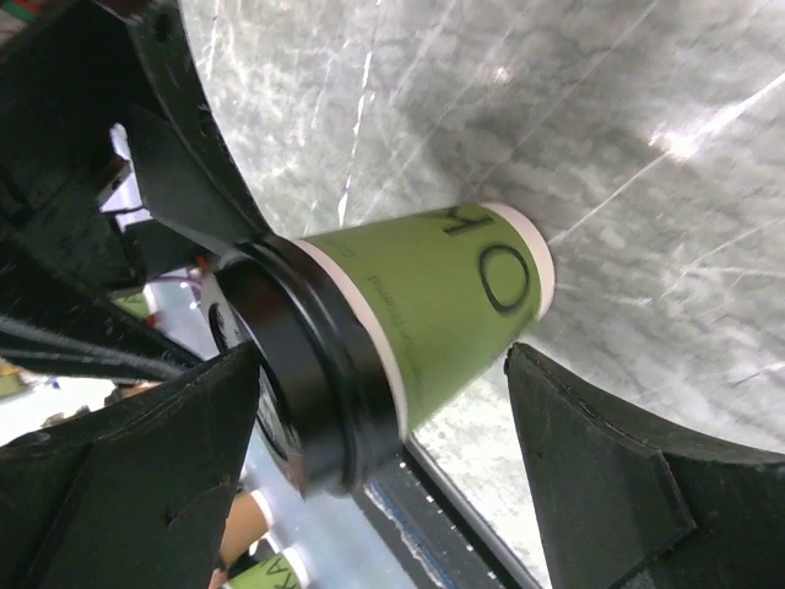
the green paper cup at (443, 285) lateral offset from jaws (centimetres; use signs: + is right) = 1.8
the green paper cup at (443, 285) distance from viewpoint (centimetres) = 15.1
